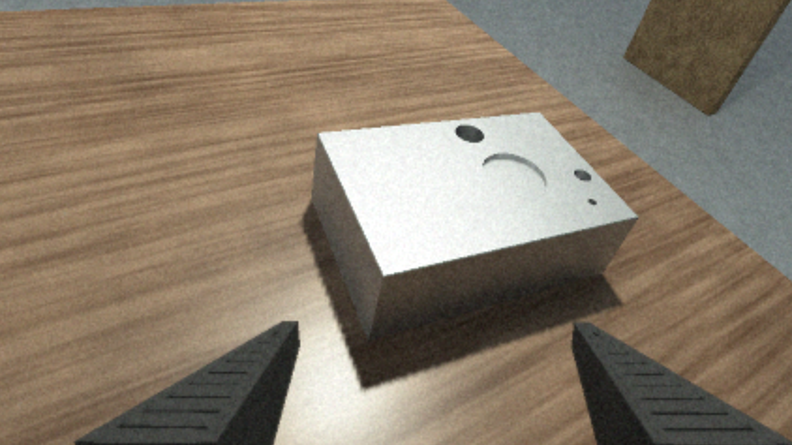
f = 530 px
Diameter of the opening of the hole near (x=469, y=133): 0.7 in
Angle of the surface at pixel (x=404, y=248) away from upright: 90°
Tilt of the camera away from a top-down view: 45°
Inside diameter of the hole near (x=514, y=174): 1.4 in
